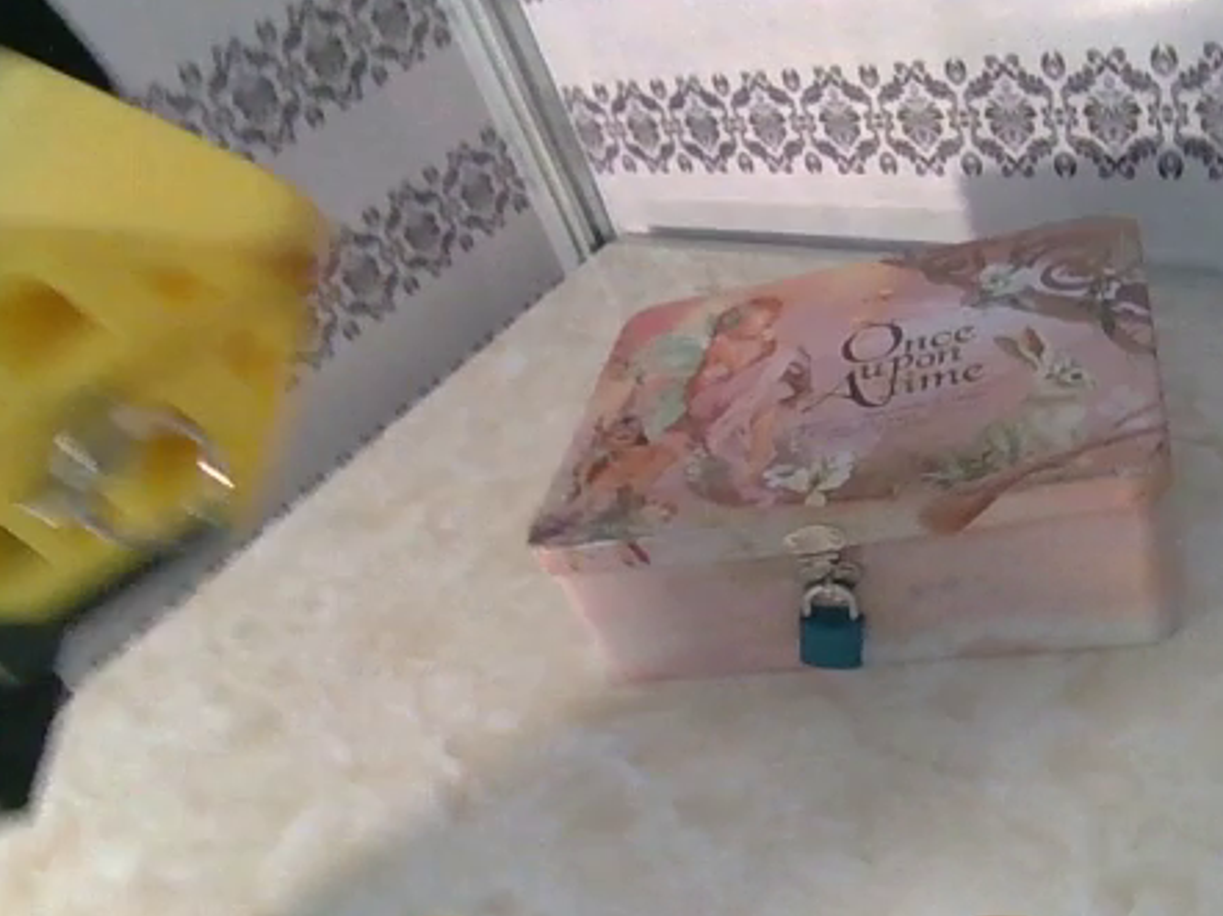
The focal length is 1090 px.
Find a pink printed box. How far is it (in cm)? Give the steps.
Position in the image: (939, 413)
Endpoints: (557, 475), (1167, 427)
Span in pixels = sqrt((1167 - 557)^2 + (475 - 427)^2) = 612 px
Real span: about 24.2 cm
Distance from the camera = focal length * real span / span in pixels = 1090 * 24.2 / 612 = 43.1 cm
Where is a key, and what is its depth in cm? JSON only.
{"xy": [123, 469], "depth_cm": 12.7}
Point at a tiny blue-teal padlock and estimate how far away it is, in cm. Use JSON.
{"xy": [831, 626], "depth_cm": 41.8}
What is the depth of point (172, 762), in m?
0.556
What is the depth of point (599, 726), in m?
0.472
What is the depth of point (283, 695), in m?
0.566
